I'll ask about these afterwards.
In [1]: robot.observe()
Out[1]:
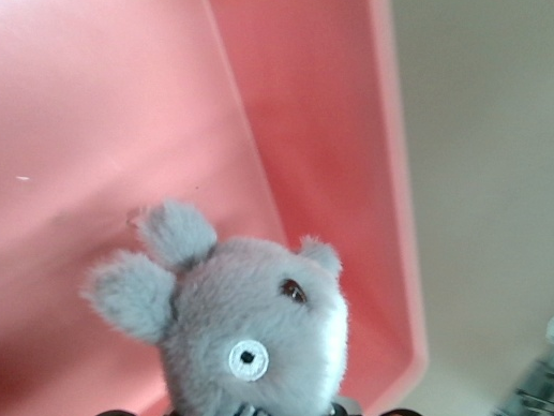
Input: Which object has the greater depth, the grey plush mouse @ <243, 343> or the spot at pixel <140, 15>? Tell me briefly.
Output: The spot at pixel <140, 15> is the more distant one.
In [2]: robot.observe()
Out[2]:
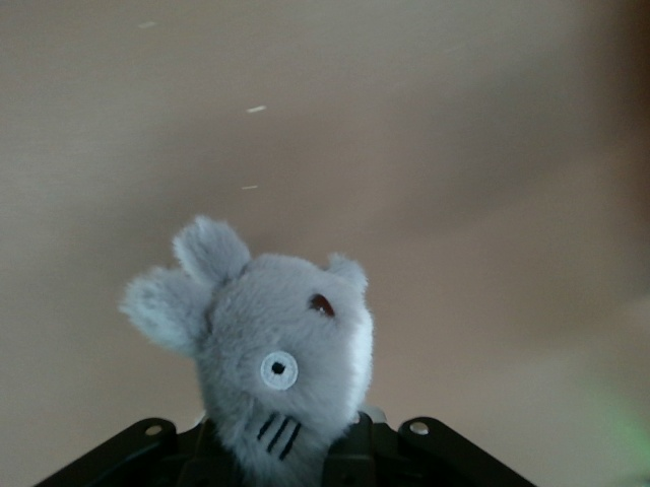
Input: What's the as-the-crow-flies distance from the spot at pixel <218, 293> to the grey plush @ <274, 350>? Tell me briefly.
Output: Just about 0.024 meters.
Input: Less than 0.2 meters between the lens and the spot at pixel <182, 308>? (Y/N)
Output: Y
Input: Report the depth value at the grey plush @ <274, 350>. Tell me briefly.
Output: I'd say 0.098 meters.
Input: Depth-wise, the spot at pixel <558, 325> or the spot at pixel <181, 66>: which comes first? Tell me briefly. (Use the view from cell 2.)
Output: That's the spot at pixel <181, 66>.
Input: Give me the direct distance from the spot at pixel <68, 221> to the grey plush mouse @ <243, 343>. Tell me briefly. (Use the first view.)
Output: Roughly 0.132 meters in a straight line.
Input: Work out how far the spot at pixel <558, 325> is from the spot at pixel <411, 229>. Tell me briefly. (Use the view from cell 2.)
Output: About 0.186 meters apart.
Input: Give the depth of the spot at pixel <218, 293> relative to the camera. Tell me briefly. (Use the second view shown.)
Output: Somewhere near 0.109 meters.
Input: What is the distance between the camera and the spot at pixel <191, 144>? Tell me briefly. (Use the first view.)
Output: Estimated at 0.221 meters.
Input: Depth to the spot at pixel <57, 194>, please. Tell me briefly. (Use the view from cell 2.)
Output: 0.298 meters, roughly.
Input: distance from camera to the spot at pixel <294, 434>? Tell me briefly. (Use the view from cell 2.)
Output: Estimated at 0.096 meters.
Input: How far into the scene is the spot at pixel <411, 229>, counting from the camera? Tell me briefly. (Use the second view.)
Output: Estimated at 0.326 meters.
